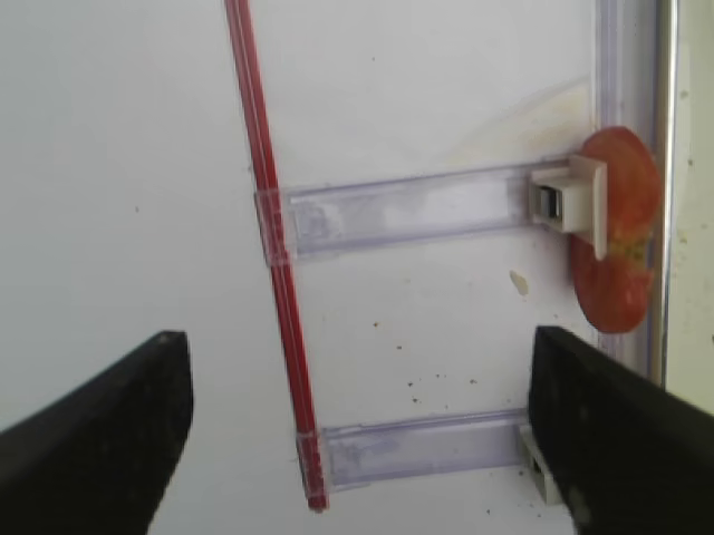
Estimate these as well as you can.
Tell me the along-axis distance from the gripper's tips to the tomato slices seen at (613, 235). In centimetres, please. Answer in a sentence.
The axial distance from the jaws to the tomato slices seen at (613, 235) is 10.8 cm.

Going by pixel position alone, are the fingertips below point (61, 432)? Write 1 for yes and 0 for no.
0.

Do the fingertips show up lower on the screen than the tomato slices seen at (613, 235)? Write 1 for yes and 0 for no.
1.

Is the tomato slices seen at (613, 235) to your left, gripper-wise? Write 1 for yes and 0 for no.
0

